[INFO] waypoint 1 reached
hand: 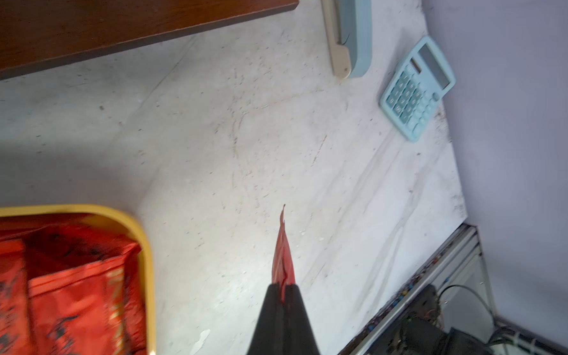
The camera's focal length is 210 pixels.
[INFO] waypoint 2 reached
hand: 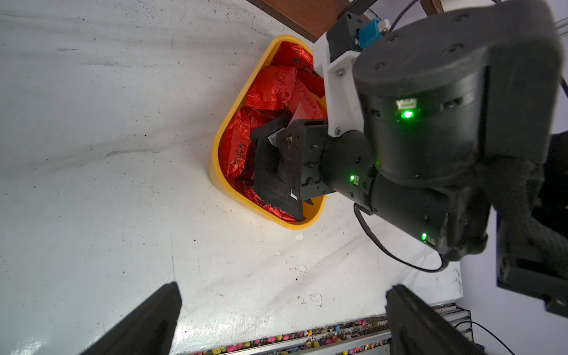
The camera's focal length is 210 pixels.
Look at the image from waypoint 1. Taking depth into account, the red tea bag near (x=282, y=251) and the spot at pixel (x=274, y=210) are 19.5 cm apart.
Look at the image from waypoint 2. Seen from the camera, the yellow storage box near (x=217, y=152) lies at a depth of 22.3 cm.
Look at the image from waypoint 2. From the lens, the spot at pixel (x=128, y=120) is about 24.1 cm away.
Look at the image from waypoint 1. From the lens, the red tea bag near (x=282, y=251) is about 11.1 cm away.
